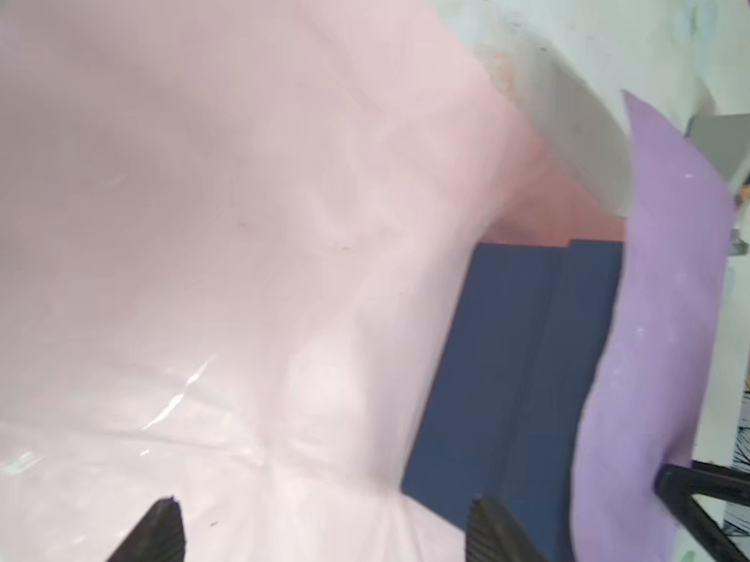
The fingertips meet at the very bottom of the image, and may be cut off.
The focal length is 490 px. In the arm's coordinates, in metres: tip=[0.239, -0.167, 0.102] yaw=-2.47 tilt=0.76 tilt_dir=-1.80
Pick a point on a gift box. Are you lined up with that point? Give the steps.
Gift box: at (499, 374)
Where the gripper would land if lowered vertically: (162, 406)
Gap right in the picture ≈ 0.133 m
Gap up in the picture ≈ -0.002 m
Picture right, in the arm's axes = (cos(yaw), sin(yaw)) = (cos(-2.47), sin(-2.47)) = (-0.783, -0.622)
Picture up, in the arm's axes = (-sin(yaw), cos(yaw)) = (0.622, -0.783)
Move = gap right * picture right + gap up * picture up = 0.133 * (-0.783, -0.622) + (-0.002) * (0.622, -0.783) = (-0.105, -0.081) m
Goal = tip + move = (0.239, -0.167) + (-0.105, -0.081) = (0.134, -0.248) m
Length of the move = sqrt((-0.105)^2 + (-0.081)^2) = 0.133 m
Lined up (within 0.02 m)? 0.133 >= 0.02, so no
